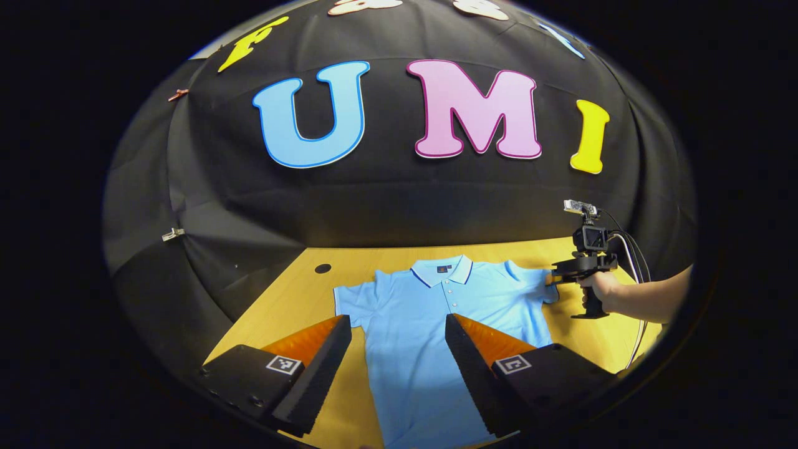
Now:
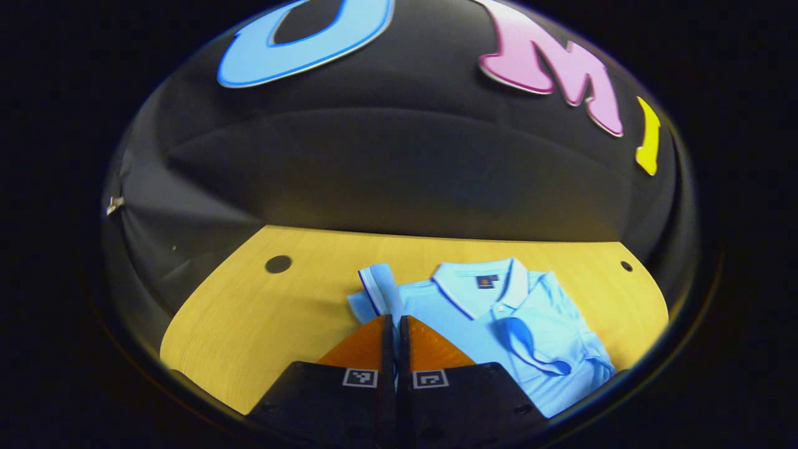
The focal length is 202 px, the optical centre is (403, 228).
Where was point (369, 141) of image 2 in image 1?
[367, 199]
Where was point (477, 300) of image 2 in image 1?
[435, 278]
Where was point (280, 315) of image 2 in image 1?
[328, 291]
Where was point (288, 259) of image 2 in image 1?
[328, 265]
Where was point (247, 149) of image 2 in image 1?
[297, 203]
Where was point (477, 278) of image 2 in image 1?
[438, 267]
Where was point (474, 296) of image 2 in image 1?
[434, 276]
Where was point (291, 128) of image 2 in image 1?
[325, 193]
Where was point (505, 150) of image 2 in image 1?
[439, 194]
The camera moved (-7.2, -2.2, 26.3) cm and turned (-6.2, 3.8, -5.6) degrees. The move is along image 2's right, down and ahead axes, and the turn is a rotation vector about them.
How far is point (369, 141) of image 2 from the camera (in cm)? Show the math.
Match in image 1: (367, 199)
Lens distortion: too large to triangulate
Depth by eye ≈ 24.5 cm
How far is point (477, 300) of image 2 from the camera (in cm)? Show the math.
Match in image 1: (435, 278)
Lens distortion: too large to triangulate
Depth by eye ≈ 26.6 cm
